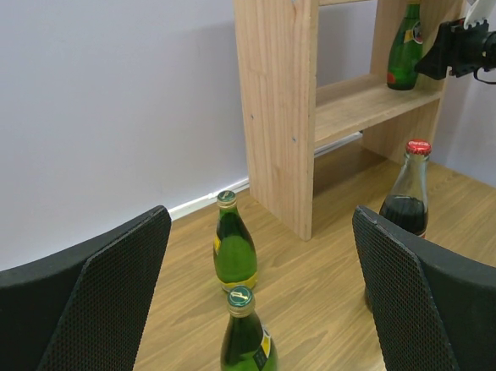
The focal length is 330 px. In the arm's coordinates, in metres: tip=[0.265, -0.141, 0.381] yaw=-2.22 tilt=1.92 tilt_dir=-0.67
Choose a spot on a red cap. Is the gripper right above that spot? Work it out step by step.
Red cap: pixel (416, 146)
Spot straight below the gripper: below the image
Offset right in the image: about 0.164 m
Offset up in the image: about 0.215 m
Image right, in the arm's axes = (cos(yaw), sin(yaw)) = (cos(-2.22), sin(-2.22)) = (-0.605, -0.797)
Image up, in the arm's axes = (-sin(yaw), cos(yaw)) = (0.797, -0.605)
Move = offset right * image right + offset up * image up = 0.164 * (-0.605, -0.797) + 0.215 * (0.797, -0.605) = (0.072, -0.261) m
New position = tip + move = (0.265, -0.141) + (0.072, -0.261) = (0.337, -0.402) m
Distance to move = sqrt(0.072^2 + (-0.261)^2) = 0.271 m
Lined up (within 0.02 m)? 0.271 >= 0.02, so no
